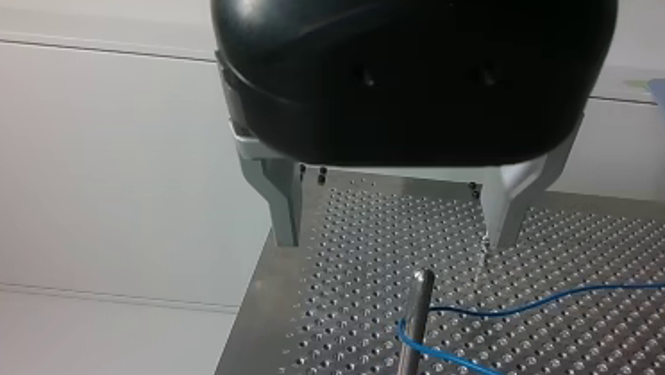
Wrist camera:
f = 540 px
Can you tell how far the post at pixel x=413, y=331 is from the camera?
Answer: It's roughly 28.6 cm from the lens.
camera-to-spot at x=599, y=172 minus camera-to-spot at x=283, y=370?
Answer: by 79.6 cm
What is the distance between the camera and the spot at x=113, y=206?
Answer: 136.1 cm or so.
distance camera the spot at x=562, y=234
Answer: The depth is 64.9 cm.
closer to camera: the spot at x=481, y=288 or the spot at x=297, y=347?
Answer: The closer one is the spot at x=297, y=347.
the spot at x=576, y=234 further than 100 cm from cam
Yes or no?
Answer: No.
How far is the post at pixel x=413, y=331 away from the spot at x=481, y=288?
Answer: About 27.3 cm apart.
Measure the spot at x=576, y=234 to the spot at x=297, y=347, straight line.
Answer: I'd say 39.5 cm.
